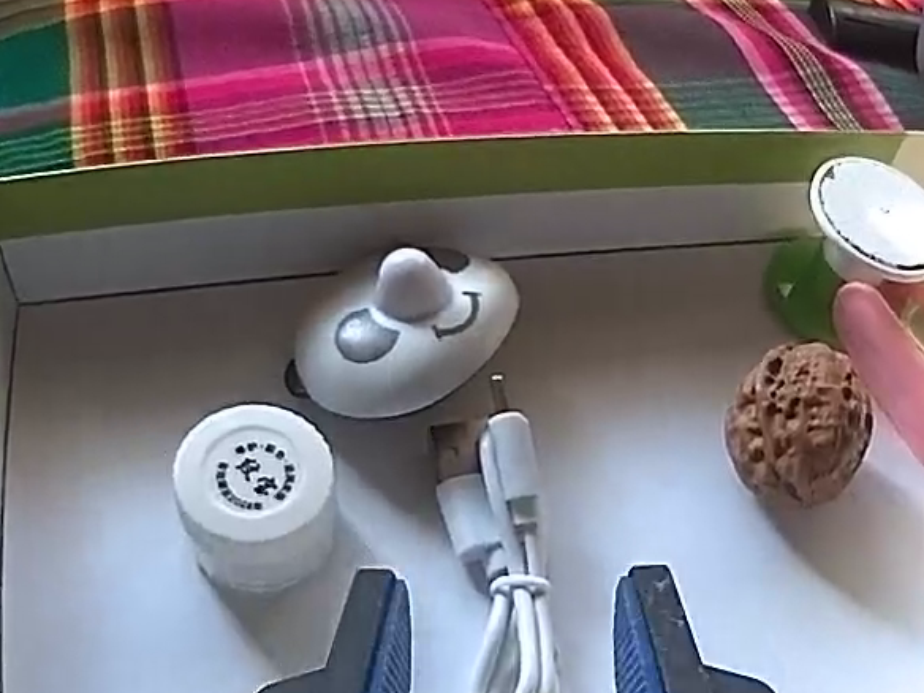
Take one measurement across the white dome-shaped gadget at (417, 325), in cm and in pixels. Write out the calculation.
Actual size ≈ 4.4 cm
Edge pixels: (301, 388), (510, 276)
Apparent size = √((510 - 301)² + (388 - 276)²) = 237 px
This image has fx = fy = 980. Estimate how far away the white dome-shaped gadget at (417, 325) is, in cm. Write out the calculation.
Distance from the camera = focal length × actual size / apparent size = 980 × 4.4 / 237 = 18.2 cm
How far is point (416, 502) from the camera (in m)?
0.175
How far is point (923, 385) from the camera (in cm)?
18.9
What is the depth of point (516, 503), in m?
0.164
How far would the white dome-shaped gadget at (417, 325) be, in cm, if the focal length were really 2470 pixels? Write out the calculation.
Distance from the camera = focal length × actual size / apparent size = 2470 × 4.4 / 237 = 45.9 cm
